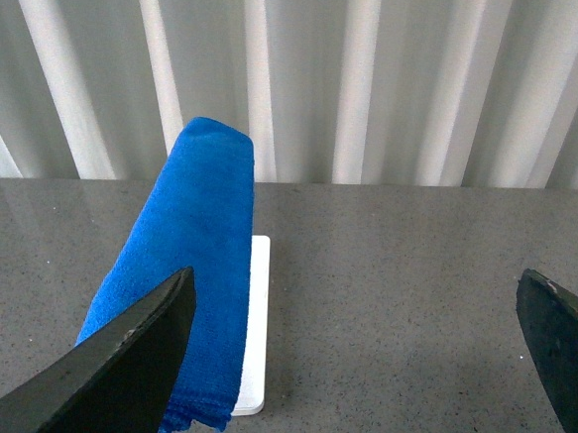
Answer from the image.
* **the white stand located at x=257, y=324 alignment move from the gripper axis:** 73 millimeters to the left, then 259 millimeters down
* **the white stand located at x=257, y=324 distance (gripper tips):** 351 millimeters
